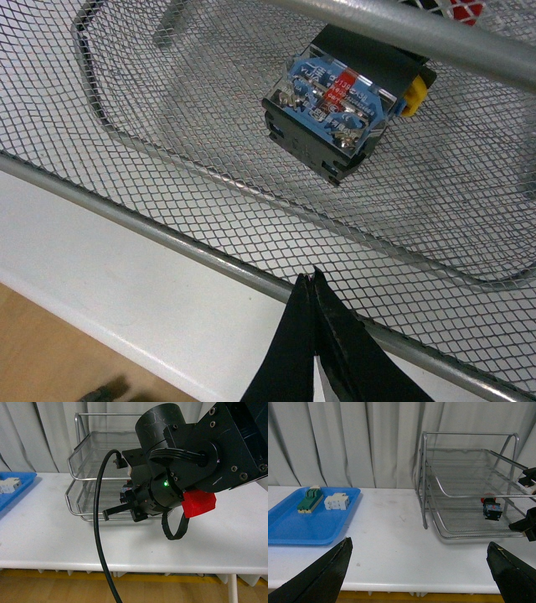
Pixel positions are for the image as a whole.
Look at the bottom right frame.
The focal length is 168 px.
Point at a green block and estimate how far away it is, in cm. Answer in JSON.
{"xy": [309, 499], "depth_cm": 58.2}
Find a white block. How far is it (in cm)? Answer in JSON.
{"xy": [336, 501], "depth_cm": 56.5}
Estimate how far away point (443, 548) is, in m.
0.447
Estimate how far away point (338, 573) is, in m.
0.084
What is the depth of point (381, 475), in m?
0.698
